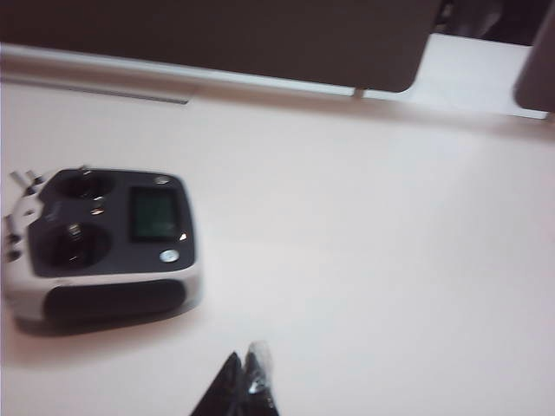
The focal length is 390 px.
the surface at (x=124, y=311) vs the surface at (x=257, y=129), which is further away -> The surface at (x=257, y=129) is more distant.
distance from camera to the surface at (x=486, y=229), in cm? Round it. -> Roughly 49 cm from the viewpoint.
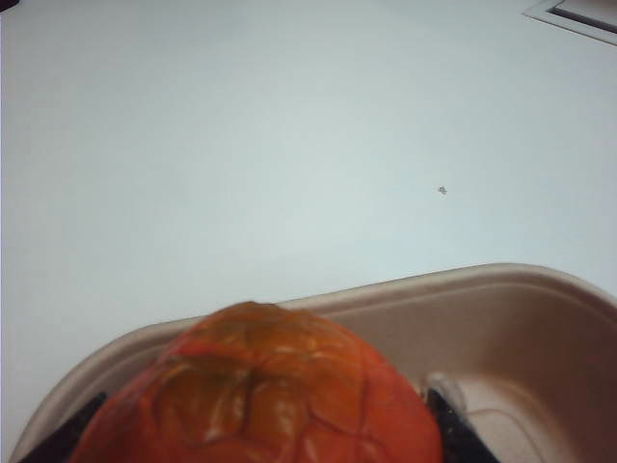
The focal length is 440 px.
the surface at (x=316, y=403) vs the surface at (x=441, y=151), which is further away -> The surface at (x=441, y=151) is more distant.
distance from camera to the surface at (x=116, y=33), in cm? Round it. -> Roughly 40 cm from the viewpoint.
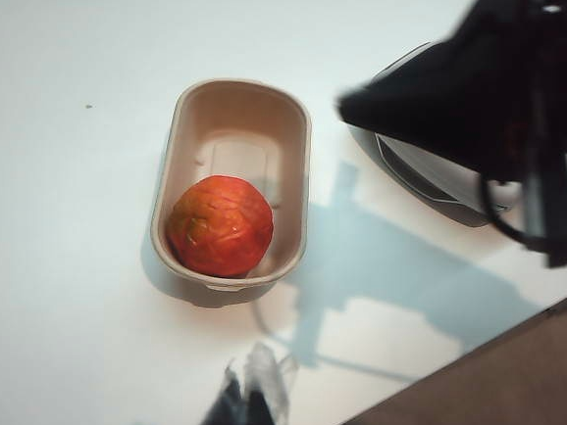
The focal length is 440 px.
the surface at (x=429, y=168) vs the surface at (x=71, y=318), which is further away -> The surface at (x=429, y=168) is more distant.
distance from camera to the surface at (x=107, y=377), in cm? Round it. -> Roughly 31 cm from the viewpoint.
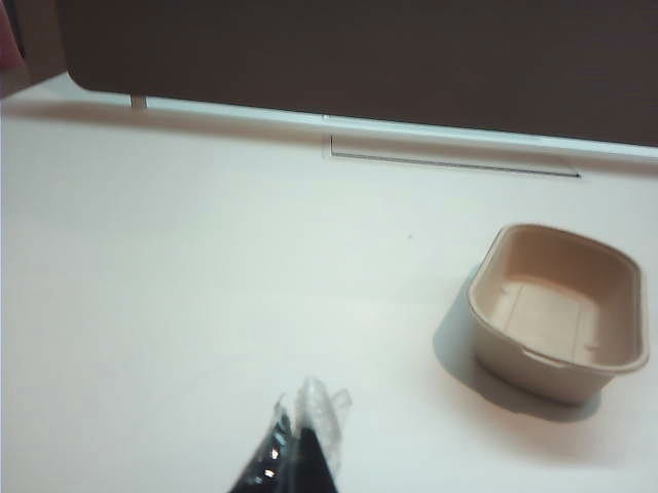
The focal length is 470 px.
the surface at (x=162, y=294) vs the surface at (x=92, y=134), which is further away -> The surface at (x=92, y=134) is more distant.
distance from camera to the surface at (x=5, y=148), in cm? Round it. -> Roughly 57 cm from the viewpoint.
